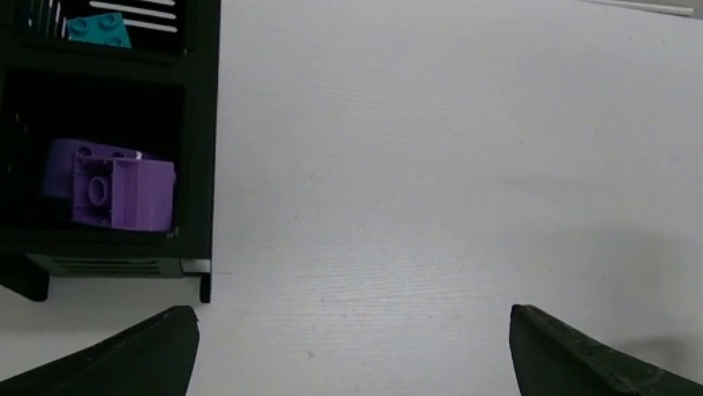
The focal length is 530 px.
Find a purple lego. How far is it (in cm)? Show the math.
Pixel: (119, 194)
Endpoints: (120, 228), (126, 159)
Span in pixels = √((126 − 120)² + (228 − 159)²) = 69 px
Actual span ≈ 3.0 cm
Distance = focal length × actual span ÷ span in pixels = 530 × 3.0 ÷ 69 = 23.0 cm
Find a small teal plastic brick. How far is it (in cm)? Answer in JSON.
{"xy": [104, 30], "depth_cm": 31.0}
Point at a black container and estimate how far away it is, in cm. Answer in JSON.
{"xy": [35, 86], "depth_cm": 24.4}
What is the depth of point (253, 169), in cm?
38.8
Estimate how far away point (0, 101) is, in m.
0.227
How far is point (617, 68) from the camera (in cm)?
52.3
